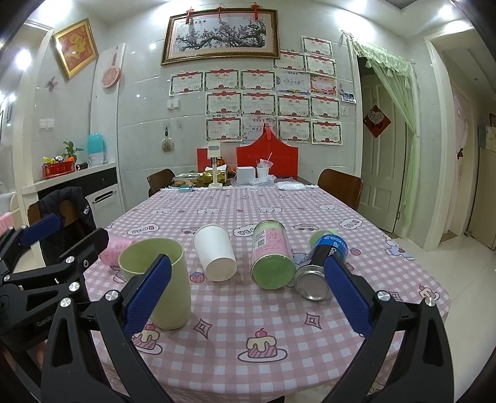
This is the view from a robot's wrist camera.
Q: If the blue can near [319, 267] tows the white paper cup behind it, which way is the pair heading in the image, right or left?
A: right
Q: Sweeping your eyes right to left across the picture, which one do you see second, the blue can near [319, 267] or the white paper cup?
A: the white paper cup
